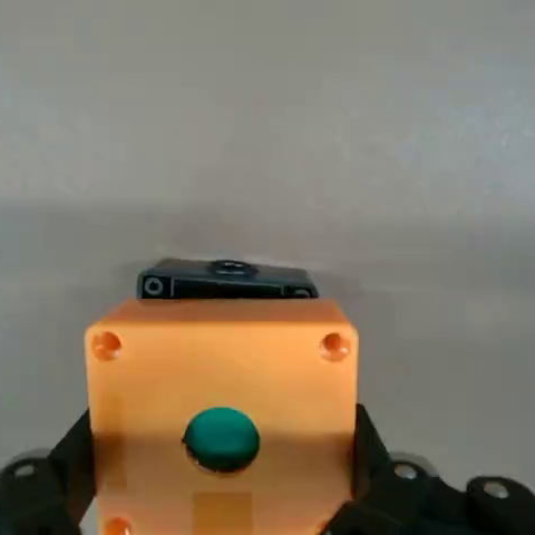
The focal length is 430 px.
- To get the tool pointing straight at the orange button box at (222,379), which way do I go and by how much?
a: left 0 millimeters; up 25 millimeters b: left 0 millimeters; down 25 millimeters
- a
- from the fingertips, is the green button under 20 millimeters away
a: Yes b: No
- b
